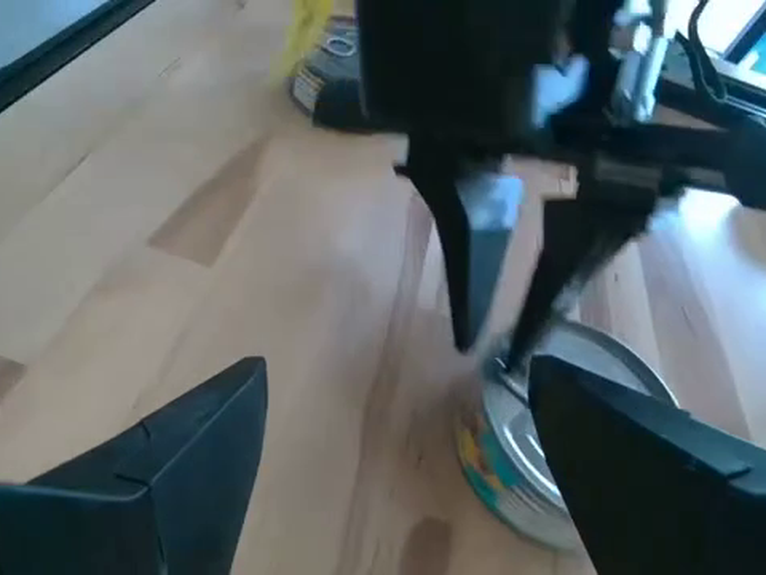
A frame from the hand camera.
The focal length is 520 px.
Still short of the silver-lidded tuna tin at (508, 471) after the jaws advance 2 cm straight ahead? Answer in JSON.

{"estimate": true}

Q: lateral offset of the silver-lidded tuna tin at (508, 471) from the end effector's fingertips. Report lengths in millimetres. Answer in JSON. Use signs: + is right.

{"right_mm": 44}

